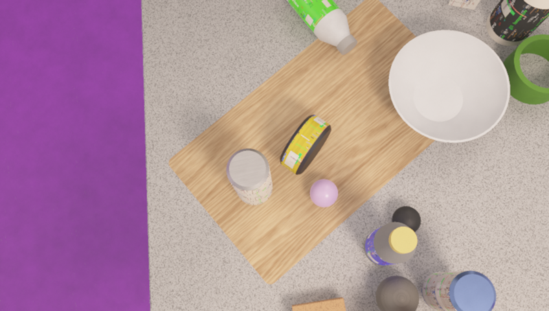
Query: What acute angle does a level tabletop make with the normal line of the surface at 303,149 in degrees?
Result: 67
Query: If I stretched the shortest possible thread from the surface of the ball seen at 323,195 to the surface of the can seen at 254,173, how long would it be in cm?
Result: 5
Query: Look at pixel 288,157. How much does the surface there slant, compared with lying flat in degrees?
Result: 55
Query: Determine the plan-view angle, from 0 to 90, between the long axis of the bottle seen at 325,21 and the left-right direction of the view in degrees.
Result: 54
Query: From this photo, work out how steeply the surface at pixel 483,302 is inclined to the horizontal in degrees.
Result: 0
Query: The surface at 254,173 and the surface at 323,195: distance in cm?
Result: 13
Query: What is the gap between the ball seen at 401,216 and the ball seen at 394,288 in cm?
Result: 6
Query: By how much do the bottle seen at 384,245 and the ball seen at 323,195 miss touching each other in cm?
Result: 7
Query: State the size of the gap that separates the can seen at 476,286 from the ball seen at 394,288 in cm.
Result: 1
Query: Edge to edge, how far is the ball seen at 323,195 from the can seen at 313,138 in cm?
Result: 2
